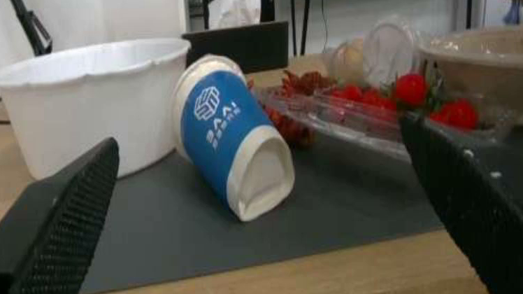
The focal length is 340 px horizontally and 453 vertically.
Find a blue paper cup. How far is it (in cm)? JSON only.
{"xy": [234, 142], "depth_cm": 26.3}
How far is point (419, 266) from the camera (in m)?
0.21
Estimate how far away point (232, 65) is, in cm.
33.4
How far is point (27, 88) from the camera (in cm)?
30.7
